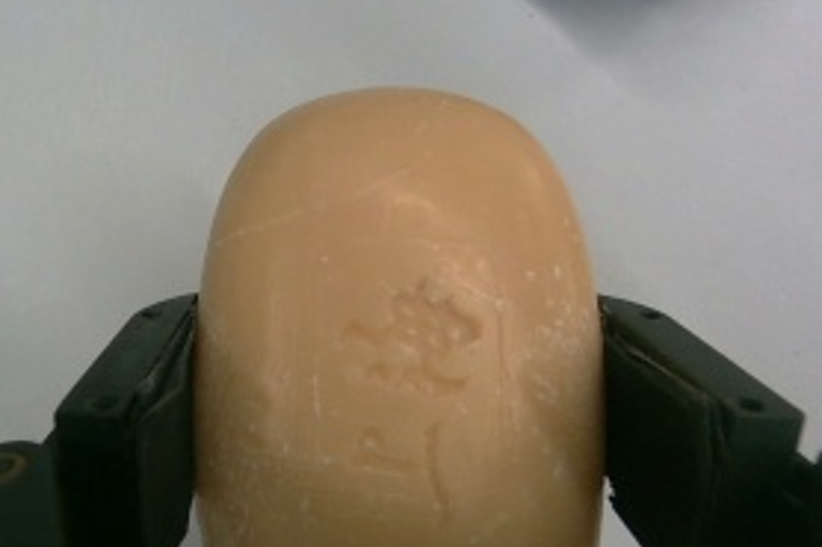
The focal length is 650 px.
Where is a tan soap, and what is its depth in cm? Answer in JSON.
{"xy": [397, 338], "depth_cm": 7.6}
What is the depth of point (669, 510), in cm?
7.5
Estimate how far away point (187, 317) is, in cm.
9.2
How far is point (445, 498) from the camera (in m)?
0.073
